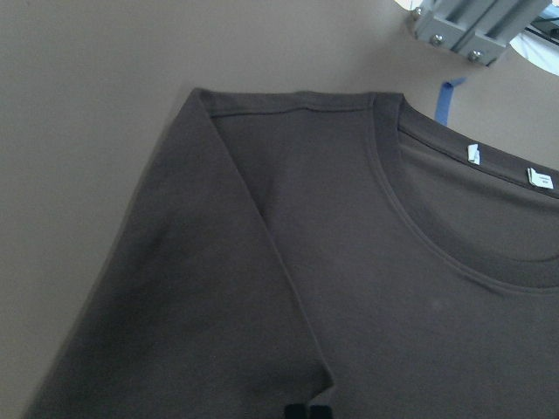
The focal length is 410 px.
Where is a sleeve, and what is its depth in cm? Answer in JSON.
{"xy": [193, 329], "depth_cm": 20.7}
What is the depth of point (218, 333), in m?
0.208
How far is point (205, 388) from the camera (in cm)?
19.7
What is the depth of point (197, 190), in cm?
23.1
